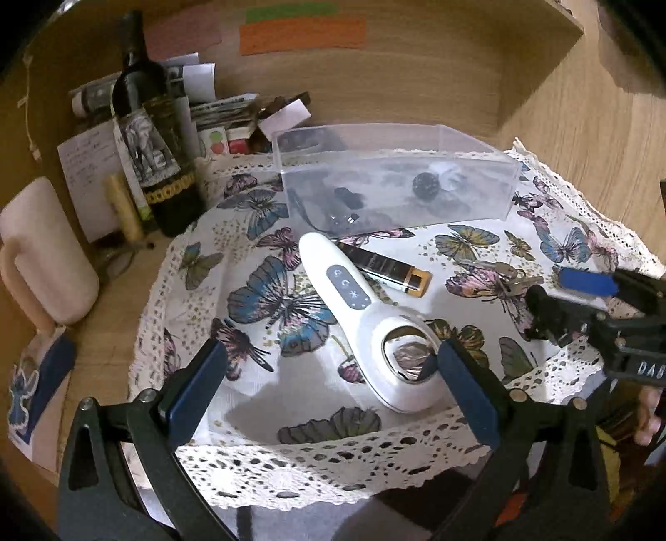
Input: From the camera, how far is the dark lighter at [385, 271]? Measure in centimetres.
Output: About 18.5 centimetres from the camera.
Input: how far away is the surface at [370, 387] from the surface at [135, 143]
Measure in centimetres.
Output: About 29.9 centimetres, straight-line.
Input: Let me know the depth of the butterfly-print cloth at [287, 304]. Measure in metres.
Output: 0.179 metres.
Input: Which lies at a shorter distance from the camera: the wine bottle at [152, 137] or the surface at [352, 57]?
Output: It's the wine bottle at [152, 137].
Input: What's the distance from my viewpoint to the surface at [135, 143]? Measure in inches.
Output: About 7.0 inches from the camera.
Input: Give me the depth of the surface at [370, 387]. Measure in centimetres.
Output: It's about 13.0 centimetres away.
